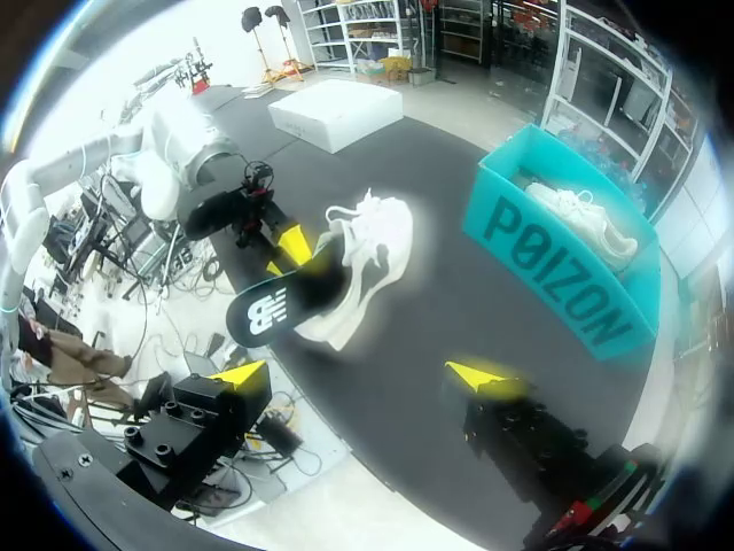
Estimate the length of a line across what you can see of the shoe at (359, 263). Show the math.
Actual size ≈ 25.2 cm
Edge pixels: (336, 349), (378, 197)
Apparent size = √((378 - 336)² + (349 - 197)²) = 158 px
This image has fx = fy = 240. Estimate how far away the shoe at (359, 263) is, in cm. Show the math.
Depth = focal length × actual size / apparent size = 240 × 25.2 / 158 = 38.3 cm
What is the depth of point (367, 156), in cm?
57.2
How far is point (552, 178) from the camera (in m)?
0.406
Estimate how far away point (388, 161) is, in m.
0.551
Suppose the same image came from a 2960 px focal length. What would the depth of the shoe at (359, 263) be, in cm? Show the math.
Depth = focal length × actual size / apparent size = 2960 × 25.2 / 158 = 472.1 cm
